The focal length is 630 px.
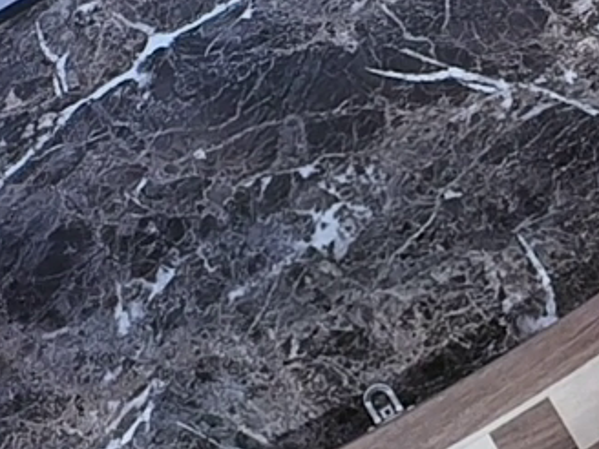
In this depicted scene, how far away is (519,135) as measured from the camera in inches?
12.42

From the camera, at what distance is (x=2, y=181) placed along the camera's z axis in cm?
35.7

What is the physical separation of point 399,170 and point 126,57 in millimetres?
182

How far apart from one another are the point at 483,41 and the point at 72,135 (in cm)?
24.8

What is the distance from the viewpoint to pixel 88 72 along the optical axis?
0.371 metres

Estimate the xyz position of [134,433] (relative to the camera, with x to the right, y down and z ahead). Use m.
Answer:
(-0.084, 0.106, 0.299)

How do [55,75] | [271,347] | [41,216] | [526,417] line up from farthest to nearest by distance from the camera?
[55,75], [41,216], [271,347], [526,417]

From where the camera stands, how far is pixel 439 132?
0.323 m

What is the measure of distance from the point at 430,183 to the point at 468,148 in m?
0.028

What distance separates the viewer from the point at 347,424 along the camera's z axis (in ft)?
0.937

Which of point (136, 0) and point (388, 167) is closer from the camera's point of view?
point (388, 167)

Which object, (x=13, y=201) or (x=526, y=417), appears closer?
(x=526, y=417)

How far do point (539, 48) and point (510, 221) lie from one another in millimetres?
107

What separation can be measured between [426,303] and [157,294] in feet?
0.447

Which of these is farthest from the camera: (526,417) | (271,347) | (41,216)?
(41,216)

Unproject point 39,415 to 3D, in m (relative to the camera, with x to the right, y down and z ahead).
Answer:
(-0.141, 0.103, 0.309)

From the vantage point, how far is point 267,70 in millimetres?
351

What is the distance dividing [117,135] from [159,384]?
14.4 cm

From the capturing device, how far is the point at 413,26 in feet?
1.134

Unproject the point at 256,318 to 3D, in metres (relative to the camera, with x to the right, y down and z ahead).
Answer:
(-0.021, 0.046, 0.308)

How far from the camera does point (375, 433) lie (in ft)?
0.850

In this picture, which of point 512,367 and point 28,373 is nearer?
point 512,367

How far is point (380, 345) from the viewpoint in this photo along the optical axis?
29.4 cm
